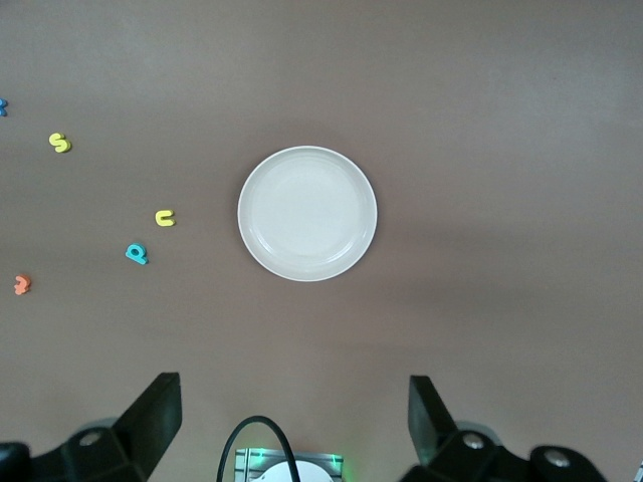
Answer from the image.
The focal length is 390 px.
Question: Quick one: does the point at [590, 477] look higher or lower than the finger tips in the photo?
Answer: lower

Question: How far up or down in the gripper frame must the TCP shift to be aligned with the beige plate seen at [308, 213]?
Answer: up by 2.2 inches

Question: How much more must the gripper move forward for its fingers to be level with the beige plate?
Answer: 16.6 inches

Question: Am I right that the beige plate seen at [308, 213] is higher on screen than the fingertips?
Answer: yes

